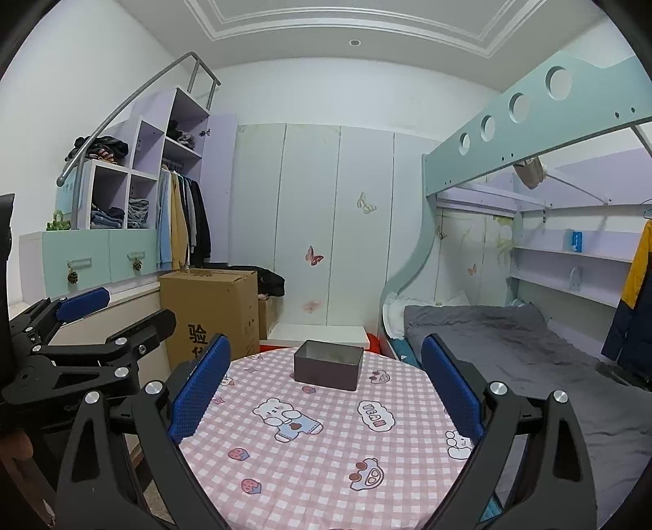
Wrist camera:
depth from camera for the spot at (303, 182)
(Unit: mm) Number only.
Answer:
1688
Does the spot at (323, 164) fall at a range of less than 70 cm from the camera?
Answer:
no
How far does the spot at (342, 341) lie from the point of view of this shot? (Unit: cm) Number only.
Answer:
150.5
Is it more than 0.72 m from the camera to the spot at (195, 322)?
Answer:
yes
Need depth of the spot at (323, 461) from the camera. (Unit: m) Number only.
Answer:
0.290
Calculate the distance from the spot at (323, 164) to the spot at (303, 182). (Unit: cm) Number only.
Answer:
19.3
